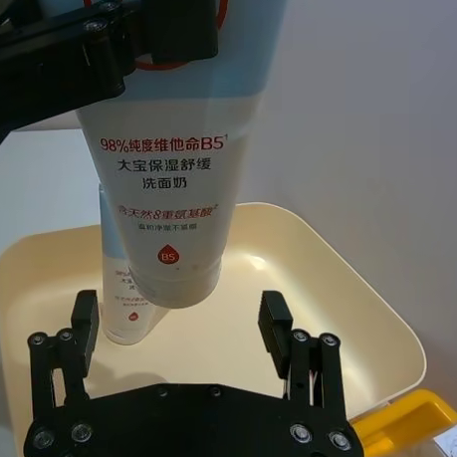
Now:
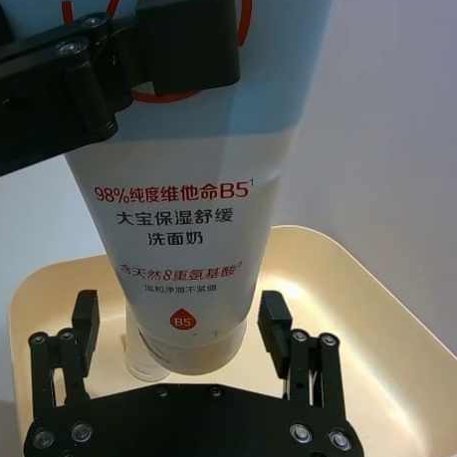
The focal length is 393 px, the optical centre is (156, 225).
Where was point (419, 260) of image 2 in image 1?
[370, 230]
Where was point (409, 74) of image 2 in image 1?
[362, 59]
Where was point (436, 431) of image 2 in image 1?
[380, 381]
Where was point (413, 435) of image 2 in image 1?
[361, 386]
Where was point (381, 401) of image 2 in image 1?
hidden
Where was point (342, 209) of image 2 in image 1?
[305, 186]
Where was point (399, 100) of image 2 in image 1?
[354, 83]
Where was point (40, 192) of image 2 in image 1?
[21, 171]
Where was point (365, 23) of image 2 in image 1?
[325, 11]
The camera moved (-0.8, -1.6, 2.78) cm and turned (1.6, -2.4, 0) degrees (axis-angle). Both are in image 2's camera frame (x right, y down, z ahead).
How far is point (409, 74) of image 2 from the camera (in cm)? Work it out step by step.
In image 1: (362, 59)
Lens distortion: small
Corrected for the turn = (362, 59) rotated by (-1.6, 2.4, 0) degrees = (381, 68)
Parallax in x = 381 − 409 = -28 px
Pixels from centre = 381 − 156 = 225 px
Depth = (focal length × move right − pixels from centre × move ahead) ÷ parallax = (393 × (-0.8) − 225 × 2.78) ÷ (-28) = (-314.4 − 625.5) ÷ (-28) = -939.9 ÷ (-28) = 33.6 cm
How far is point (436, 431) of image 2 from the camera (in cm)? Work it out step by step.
In image 1: (380, 381)
Lens distortion: small
Corrected for the turn = (380, 381) rotated by (-1.6, 2.4, 0) degrees = (405, 398)
Parallax in y = 398 − 431 = -33 px
Pixels from centre = 398 − 225 = 173 px
Depth = (focal length × move down − pixels from centre × move ahead) ÷ parallax = (393 × (-1.6) − 173 × 2.78) ÷ (-33) = (-628.8 − 480.94) ÷ (-33) = -1109.74 ÷ (-33) = 33.6 cm
